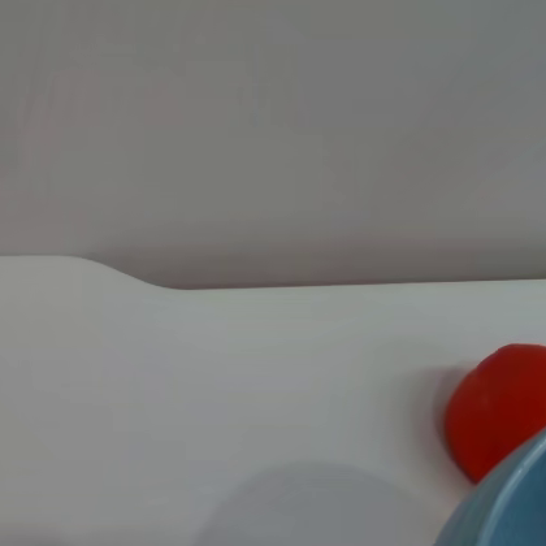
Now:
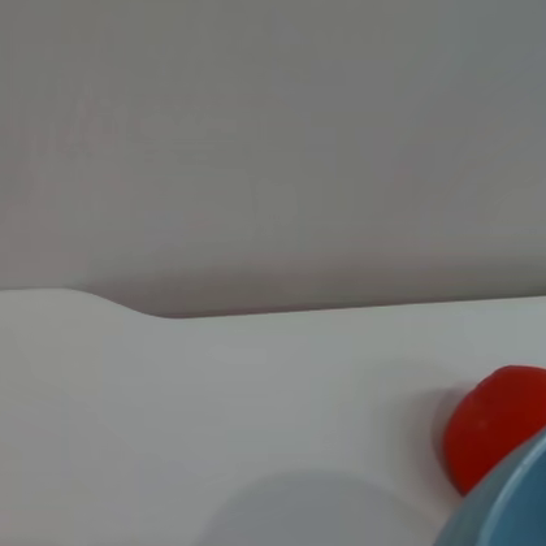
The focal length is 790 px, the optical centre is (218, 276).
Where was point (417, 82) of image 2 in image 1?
[429, 54]
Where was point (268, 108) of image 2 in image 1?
[278, 77]
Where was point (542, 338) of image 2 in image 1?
[545, 321]
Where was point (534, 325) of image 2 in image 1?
[538, 308]
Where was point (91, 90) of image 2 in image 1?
[99, 51]
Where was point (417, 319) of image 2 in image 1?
[421, 298]
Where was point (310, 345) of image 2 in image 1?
[312, 320]
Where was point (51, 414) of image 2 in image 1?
[52, 380]
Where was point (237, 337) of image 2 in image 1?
[240, 310]
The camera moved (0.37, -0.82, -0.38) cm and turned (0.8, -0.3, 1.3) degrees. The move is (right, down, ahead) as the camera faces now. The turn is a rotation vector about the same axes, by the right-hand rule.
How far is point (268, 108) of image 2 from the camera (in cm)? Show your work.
In image 1: (278, 77)
Lens distortion: small
Corrected for the turn = (278, 77) rotated by (-0.8, 0.3, -1.3) degrees = (278, 87)
Shift in y = 87 - 108 = -21 px
Pixels from centre = 87 - 276 = -189 px
Depth = (focal length * move down - pixels from centre * move ahead) / shift = (790 * (-0.82) - (-189) * (-0.38)) / (-21) = (-647.8 - 71.82) / (-21) = -719.62 / (-21) = 34.3 cm
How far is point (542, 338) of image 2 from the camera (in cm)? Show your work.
In image 1: (545, 321)
Lens distortion: small
Corrected for the turn = (545, 321) rotated by (-0.8, 0.3, -1.3) degrees = (551, 325)
Shift in y = 325 - 338 = -13 px
Pixels from centre = 325 - 276 = 49 px
Depth = (focal length * move down - pixels from centre * move ahead) / shift = (790 * (-0.82) - 49 * (-0.38)) / (-13) = (-647.8 - (-18.62)) / (-13) = -629.18 / (-13) = 48.4 cm
